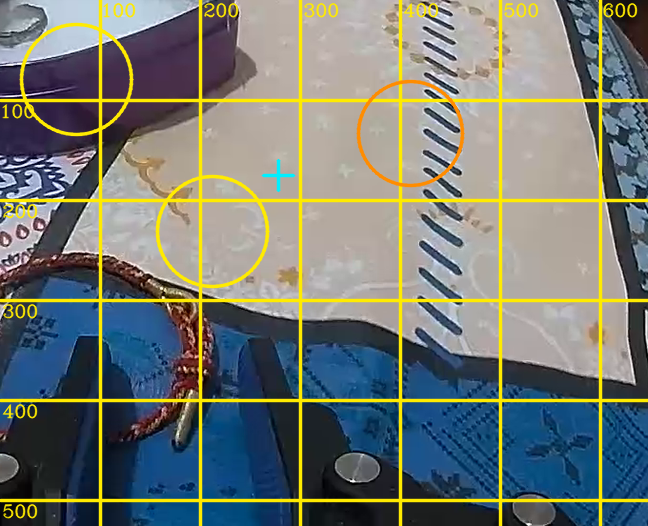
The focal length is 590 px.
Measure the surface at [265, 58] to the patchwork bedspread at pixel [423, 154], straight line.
Close to 68 mm.
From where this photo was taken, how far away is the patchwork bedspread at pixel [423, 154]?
Roughly 188 mm.
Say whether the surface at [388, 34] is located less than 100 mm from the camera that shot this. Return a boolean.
false
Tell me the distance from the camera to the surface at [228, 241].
Around 151 mm.
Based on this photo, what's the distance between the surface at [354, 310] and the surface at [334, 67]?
approx 103 mm
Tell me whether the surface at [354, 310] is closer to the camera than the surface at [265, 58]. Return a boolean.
true
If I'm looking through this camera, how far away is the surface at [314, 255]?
Its depth is about 153 mm.
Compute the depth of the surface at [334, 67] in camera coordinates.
The camera is 206 mm from the surface at [334, 67].
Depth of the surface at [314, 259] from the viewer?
It's roughly 152 mm from the lens.
